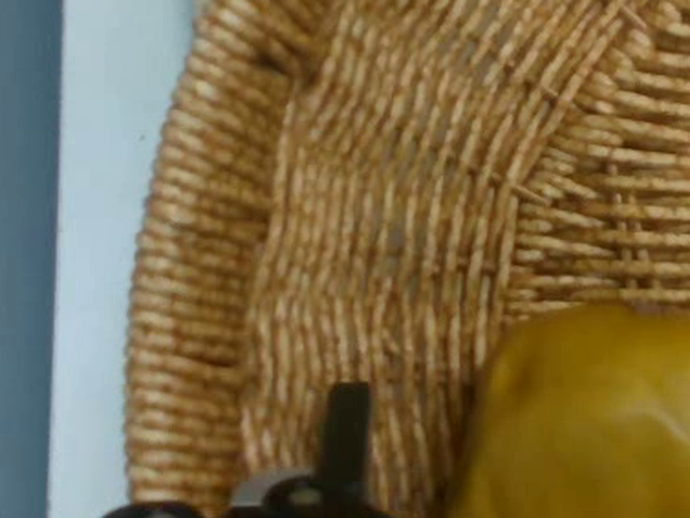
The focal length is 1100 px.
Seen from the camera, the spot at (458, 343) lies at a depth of 0.206 meters.
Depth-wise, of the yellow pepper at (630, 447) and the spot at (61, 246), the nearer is the yellow pepper at (630, 447).
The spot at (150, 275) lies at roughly 0.159 meters from the camera.
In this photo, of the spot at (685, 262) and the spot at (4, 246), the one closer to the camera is the spot at (685, 262).
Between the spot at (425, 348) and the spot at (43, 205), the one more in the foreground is the spot at (425, 348).
